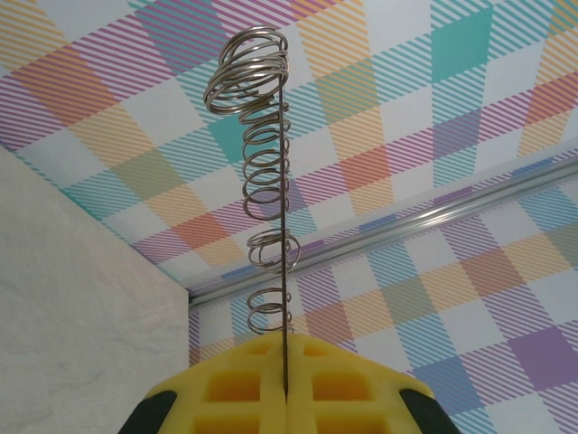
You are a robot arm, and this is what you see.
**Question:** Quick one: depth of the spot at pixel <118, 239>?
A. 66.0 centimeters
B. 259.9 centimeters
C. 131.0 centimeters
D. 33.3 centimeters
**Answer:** A

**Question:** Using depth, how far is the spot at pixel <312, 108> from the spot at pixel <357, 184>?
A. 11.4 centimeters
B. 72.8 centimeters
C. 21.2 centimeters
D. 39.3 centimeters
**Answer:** C

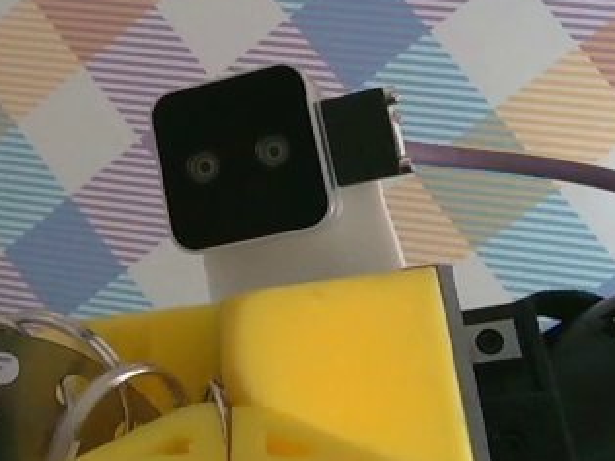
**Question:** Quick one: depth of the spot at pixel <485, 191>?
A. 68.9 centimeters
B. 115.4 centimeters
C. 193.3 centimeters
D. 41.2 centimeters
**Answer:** A

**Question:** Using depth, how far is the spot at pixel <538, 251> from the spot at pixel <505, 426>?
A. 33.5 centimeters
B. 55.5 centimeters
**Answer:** B

